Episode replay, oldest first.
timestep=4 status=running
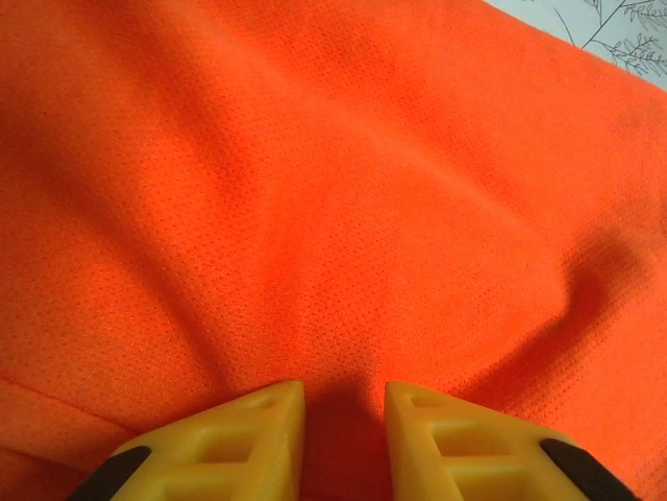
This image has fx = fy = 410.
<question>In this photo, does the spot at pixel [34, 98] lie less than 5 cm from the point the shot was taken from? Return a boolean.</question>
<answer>false</answer>
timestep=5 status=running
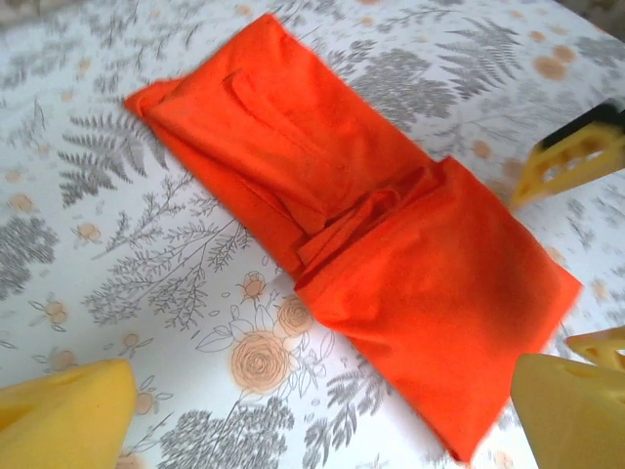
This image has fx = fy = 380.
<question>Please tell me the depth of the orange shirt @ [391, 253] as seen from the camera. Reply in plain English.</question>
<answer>About 28.2 cm from the camera.</answer>
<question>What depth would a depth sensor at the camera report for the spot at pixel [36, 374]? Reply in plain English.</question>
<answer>Estimated at 24.4 cm.</answer>
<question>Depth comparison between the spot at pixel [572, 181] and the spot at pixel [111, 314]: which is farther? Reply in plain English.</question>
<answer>The spot at pixel [111, 314].</answer>
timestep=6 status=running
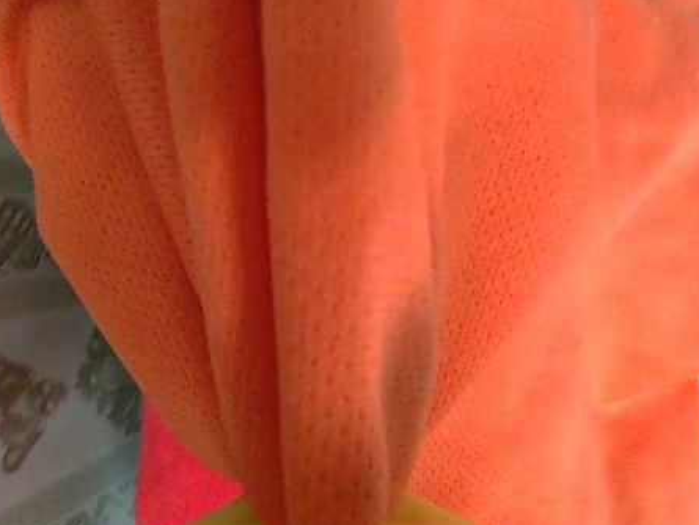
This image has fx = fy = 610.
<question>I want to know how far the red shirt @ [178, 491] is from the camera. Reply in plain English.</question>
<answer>Looks like 22.9 cm.</answer>
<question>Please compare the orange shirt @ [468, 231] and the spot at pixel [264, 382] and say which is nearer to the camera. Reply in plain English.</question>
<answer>The spot at pixel [264, 382] is in front.</answer>
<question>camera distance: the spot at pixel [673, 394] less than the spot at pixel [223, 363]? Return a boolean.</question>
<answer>false</answer>
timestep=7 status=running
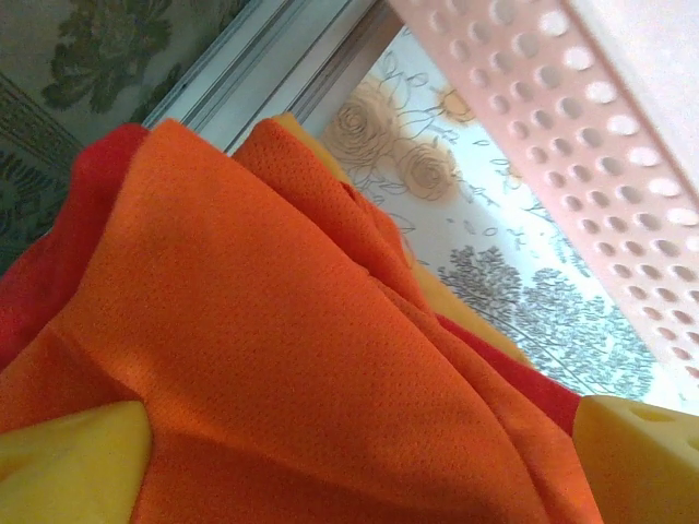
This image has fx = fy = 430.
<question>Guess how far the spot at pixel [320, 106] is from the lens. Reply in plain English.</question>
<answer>Depth: 19.7 cm.</answer>
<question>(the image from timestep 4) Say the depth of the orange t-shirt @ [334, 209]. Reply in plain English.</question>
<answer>About 10.7 cm.</answer>
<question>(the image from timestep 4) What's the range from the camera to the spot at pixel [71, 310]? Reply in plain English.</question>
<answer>Its depth is about 8.7 cm.</answer>
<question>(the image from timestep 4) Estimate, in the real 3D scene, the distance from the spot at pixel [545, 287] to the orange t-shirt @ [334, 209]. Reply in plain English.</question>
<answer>Roughly 7.1 cm.</answer>
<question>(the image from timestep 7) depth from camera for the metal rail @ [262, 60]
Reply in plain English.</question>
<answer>That's 20.9 cm.</answer>
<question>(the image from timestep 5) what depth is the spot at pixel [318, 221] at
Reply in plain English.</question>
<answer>Somewhere near 29.3 cm.</answer>
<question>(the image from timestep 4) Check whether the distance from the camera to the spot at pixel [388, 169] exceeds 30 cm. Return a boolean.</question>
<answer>false</answer>
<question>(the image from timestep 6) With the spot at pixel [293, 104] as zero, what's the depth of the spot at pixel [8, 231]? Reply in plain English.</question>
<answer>Roughly 18.7 cm.</answer>
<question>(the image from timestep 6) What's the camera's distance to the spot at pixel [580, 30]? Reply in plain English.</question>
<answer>The depth is 10.1 cm.</answer>
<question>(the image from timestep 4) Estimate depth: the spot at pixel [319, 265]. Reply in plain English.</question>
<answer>It's 10.2 cm away.</answer>
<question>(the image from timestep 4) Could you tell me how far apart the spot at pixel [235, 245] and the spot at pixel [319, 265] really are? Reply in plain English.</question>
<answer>It's about 2.1 cm.</answer>
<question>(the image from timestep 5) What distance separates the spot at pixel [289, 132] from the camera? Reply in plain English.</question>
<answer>Around 33.4 cm.</answer>
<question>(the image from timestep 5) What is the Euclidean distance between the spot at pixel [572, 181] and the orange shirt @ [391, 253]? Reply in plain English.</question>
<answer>12.3 cm</answer>
